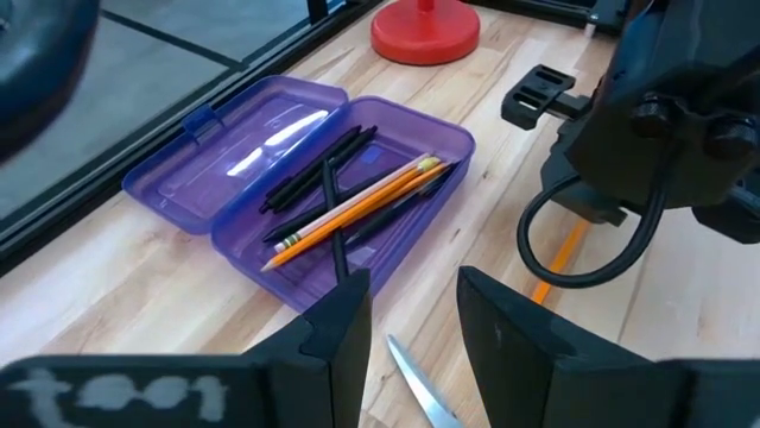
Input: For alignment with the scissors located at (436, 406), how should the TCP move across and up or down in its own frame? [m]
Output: Move the gripper 0.024 m right and 0.141 m down.
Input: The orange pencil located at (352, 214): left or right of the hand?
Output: For the orange pencil located at (352, 214), it's left.
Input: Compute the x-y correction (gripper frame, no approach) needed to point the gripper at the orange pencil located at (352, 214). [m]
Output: Go 0.036 m left and 0.052 m down.
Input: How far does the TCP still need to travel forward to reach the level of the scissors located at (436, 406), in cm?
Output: 9.3 cm ahead.
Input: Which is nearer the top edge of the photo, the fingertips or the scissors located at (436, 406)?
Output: The fingertips are closer to the top edge than the scissors located at (436, 406).
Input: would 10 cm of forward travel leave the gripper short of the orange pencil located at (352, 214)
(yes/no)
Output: yes
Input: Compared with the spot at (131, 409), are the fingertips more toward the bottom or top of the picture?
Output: The fingertips are nearer the top of the picture than the spot at (131, 409).
